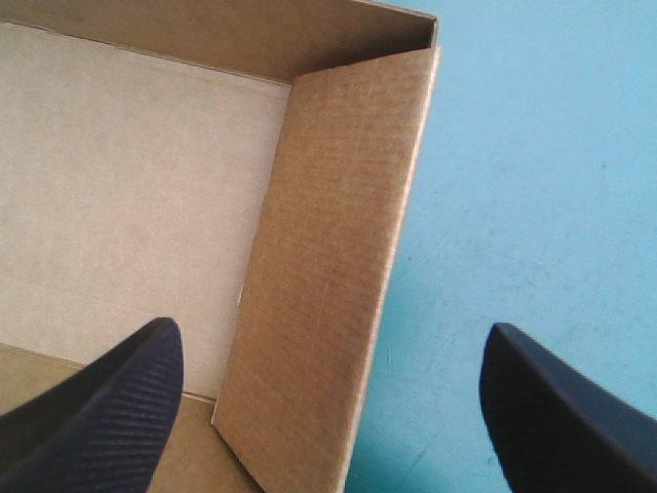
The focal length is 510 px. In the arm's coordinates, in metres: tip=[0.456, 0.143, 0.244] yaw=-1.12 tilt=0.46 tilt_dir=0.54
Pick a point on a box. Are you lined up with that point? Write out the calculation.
Box: at (208, 158)
Where the gripper would land: (341, 308)
Gap right in the image ~ -0.075 m
Gap up in the image ~ 0.082 m
Image right, in the arm's axes = (cos(yaw), sin(yaw)) = (cos(-1.12), sin(-1.12)) = (0.436, -0.900)
Image up, in the arm's axes = (-sin(yaw), cos(yaw)) = (0.900, 0.436)
Move = gap right * image right + gap up * image up = -0.075 * (0.436, -0.900) + 0.082 * (0.900, 0.436) = (0.041, 0.103) m
New position = tip + move = (0.456, 0.143) + (0.041, 0.103) = (0.497, 0.246) m
Length of the move = sqrt(0.041**2 + 0.103**2) = 0.111 m
Lined up (within 0.02 m)? 0.111 >= 0.02, so no
